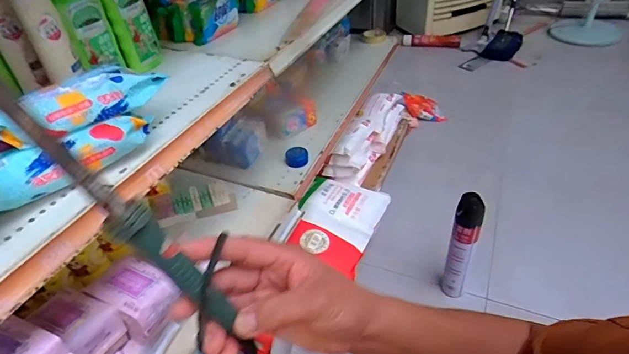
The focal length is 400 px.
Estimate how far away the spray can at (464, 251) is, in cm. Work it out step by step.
Edges: (475, 192), (450, 297)
Real size ≈ 27.6 cm
Size in pixels = sqrt((475 - 450)^2 + (297 - 192)^2) = 108 px
Distance = focal length * real size / size in pixels = 400 * 27.6 / 108 = 102.2 cm
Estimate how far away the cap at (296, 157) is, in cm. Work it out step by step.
Edges: (284, 157), (308, 157)
Real size ≈ 5.6 cm
Size in pixels = 308 - 284 = 24 px
Distance = focal length * real size / size in pixels = 400 * 5.6 / 24 = 93.3 cm
